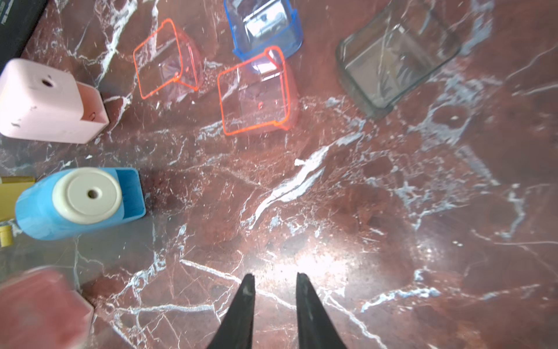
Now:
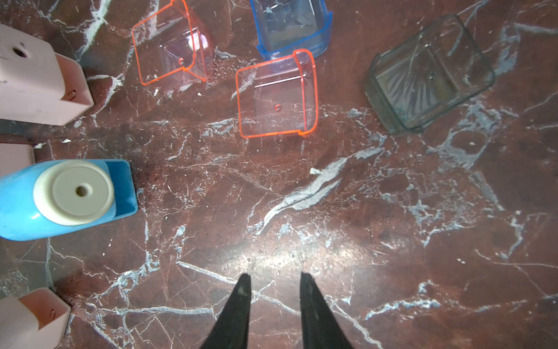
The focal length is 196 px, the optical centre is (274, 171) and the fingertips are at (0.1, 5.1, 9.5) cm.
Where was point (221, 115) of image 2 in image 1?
[212, 119]
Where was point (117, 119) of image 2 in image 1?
[128, 133]
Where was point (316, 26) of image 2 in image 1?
[288, 25]
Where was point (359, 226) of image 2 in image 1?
[346, 214]
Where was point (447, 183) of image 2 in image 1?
[433, 162]
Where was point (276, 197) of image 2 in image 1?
[265, 191]
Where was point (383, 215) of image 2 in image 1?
[369, 200]
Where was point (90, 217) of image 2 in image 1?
[100, 217]
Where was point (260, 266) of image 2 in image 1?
[254, 260]
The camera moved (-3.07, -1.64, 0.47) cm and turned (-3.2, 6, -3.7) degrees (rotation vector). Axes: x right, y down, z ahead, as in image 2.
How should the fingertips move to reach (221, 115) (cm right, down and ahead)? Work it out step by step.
Match in image 1: (212, 119)
Lens distortion: small
Corrected for the turn = (212, 119) rotated by (3.2, -6, 3.7) degrees = (191, 100)
Disparity in x = 191 − 221 = -30 px
Pixels from centre = 191 − 274 = -83 px
Depth = (focal length × move right − pixels from centre × move ahead) / disparity = (196 × (-3.07) − (-83) × 0.47) / (-30) = (-601.72 − (-39.01)) / (-30) = -562.71 / (-30) = 18.8 cm
Right of the camera ≈ -5.1 cm
Down from the camera ≈ -5.0 cm
Offset = (right, down, depth) − fingertips = (-5.1, -5.0, 18.8) − (0.1, 5.1, 9.5) = (-5.2, -10.1, 9.3) cm
Is that point where the fingertips would close? no
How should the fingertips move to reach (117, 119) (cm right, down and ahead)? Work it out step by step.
Match in image 1: (128, 133)
Lens distortion: small
Corrected for the turn = (128, 133) rotated by (3.2, -6, 3.7) degrees = (94, 106)
Disparity in x = 94 − 117 = -23 px
Pixels from centre = 94 − 274 = -180 px
Depth = (focal length × move right − pixels from centre × move ahead) / disparity = (196 × (-3.07) − (-180) × 0.47) / (-23) = (-601.72 − (-84.6)) / (-23) = -517.12 / (-23) = 22.5 cm
Right of the camera ≈ -18.0 cm
Down from the camera ≈ -5.6 cm
Offset = (right, down, depth) − fingertips = (-18.0, -5.6, 22.5) − (0.1, 5.1, 9.5) = (-18.1, -10.7, 13.0) cm
Is that point where the fingertips would close? no
